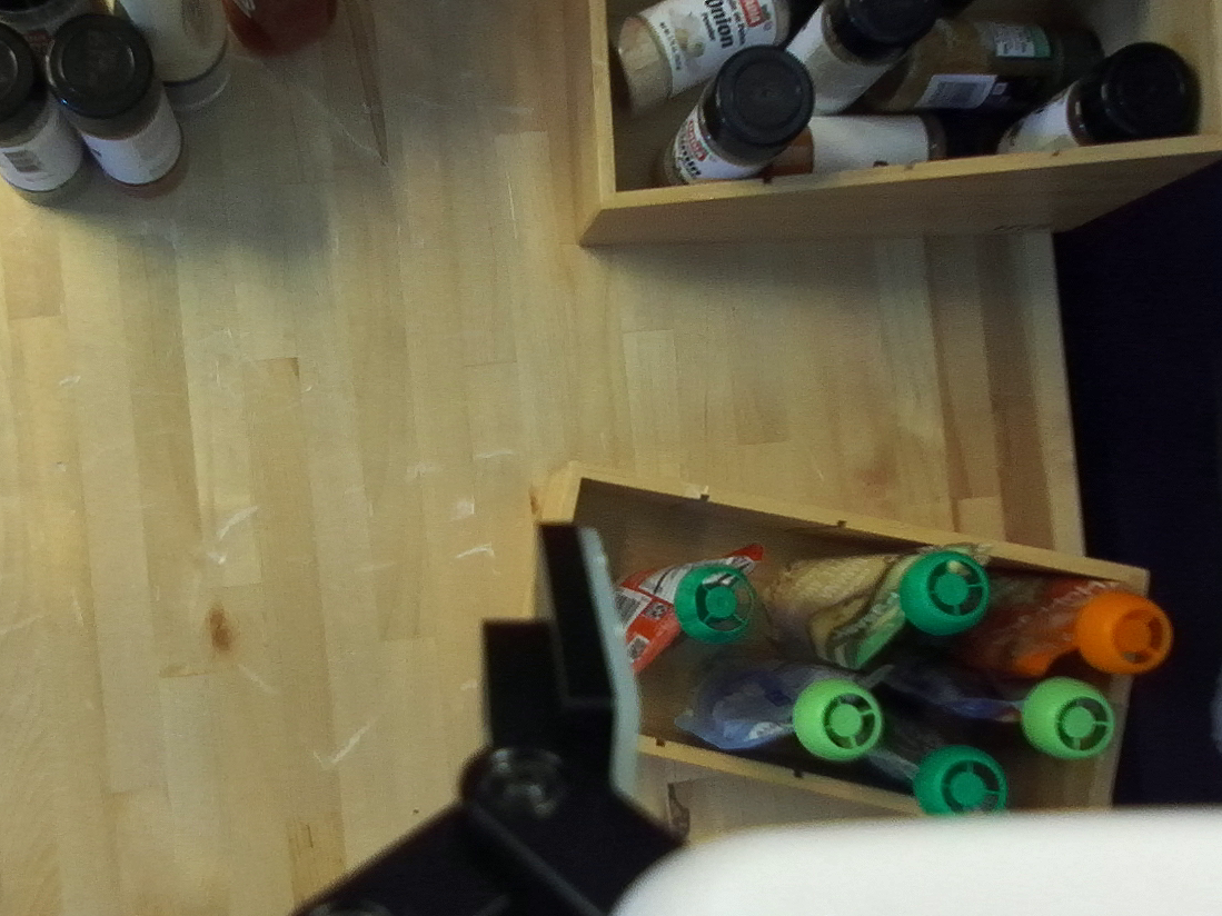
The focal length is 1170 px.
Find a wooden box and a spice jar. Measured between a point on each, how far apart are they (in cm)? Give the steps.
Wooden box: at (1064, 193), depth ≈ 56.0 cm
Spice jar: at (100, 63), depth ≈ 48.0 cm
Gap across the image ≈ 43.9 cm
Depth gap = 56.0 − 48.0 = 8.0 cm
Total distance = √(gap across the image² + depth gap²) = √(43.9² + 8.0²) = 44.6 cm
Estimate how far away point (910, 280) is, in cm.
62.4
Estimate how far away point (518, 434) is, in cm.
60.5
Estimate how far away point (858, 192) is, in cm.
54.1
